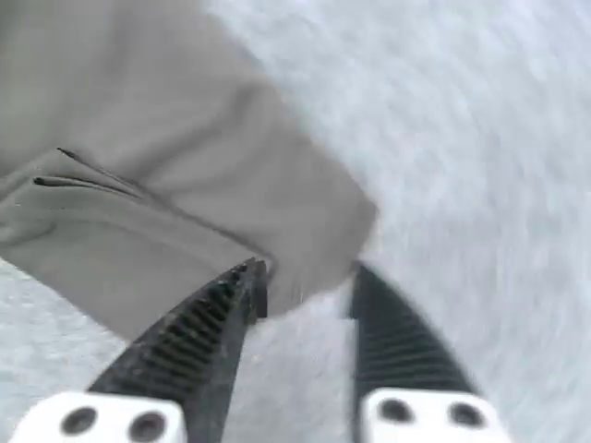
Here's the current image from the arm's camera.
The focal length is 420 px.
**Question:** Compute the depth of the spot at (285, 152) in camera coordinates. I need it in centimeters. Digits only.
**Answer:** 20

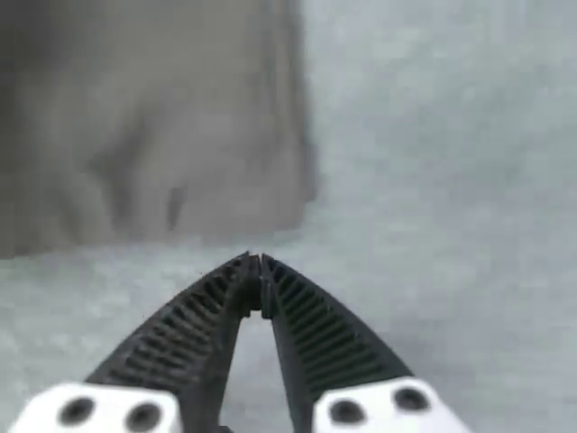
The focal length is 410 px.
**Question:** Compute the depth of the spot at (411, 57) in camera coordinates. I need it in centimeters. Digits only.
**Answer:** 23

